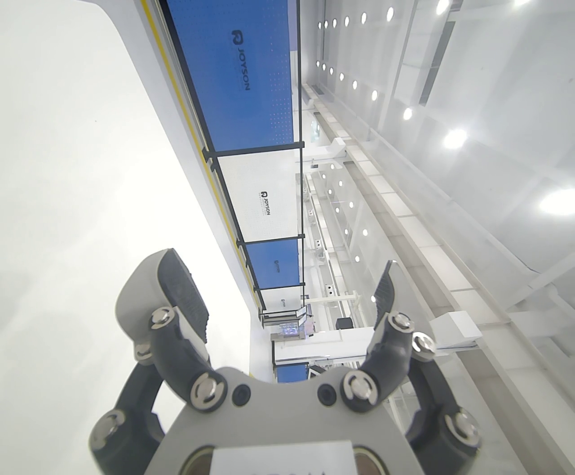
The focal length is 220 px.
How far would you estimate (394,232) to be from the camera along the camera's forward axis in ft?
15.666

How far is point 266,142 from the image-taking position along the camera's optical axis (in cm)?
219.3

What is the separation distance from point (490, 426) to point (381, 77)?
6969 millimetres

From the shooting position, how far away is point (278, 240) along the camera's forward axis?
117.09 inches

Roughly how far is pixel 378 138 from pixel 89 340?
6257 mm

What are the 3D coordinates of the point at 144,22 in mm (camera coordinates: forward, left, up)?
(1365, 973, 1607)

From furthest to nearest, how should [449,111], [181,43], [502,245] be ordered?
[449,111]
[502,245]
[181,43]

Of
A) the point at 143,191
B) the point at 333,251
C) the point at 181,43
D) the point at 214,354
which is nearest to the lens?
the point at 143,191

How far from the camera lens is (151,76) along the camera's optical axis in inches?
56.35

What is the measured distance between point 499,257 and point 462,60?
10.008ft

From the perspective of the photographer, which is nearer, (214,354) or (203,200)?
(214,354)

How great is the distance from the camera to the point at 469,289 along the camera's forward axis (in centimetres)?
331.0

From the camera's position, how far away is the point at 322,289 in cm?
611.1

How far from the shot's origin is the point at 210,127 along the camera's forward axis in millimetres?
2110

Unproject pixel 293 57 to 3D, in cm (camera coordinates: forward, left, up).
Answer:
(185.5, -10.2, 178.3)

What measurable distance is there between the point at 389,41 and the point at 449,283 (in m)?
5.146

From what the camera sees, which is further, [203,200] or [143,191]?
[203,200]

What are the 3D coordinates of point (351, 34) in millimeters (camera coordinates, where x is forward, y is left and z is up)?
(5419, -1897, 5896)

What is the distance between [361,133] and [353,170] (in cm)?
98.5

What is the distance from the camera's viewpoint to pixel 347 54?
18.908ft

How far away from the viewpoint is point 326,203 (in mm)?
7362

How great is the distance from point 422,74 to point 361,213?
304.4cm

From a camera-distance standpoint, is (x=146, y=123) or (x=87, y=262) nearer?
(x=87, y=262)
